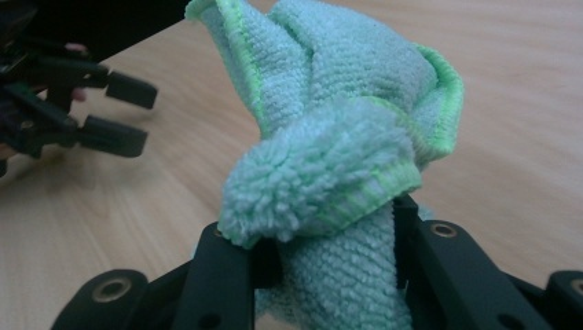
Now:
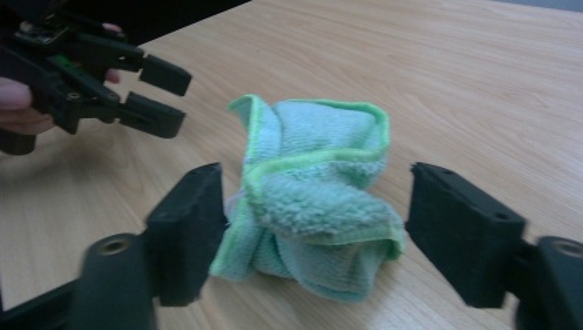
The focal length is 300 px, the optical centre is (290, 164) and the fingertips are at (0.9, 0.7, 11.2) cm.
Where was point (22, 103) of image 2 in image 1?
out of view
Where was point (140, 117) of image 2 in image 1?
[101, 140]
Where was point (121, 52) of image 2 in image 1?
[85, 71]
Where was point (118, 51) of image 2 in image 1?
[82, 70]
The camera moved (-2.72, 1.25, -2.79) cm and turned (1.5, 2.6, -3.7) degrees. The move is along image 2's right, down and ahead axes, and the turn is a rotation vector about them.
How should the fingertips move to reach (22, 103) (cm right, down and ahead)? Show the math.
In image 1: out of view, so can't triangulate
Estimated depth ~ 18.2 cm
Right of the camera ~ -16.5 cm
Down from the camera ~ -3.7 cm
Offset = (right, down, depth) - fingertips = (-16.5, -3.7, 18.2) - (0.9, 0.7, 11.2) = (-17.4, -4.4, 7.0) cm
Would closing now pinch that exact spot? no
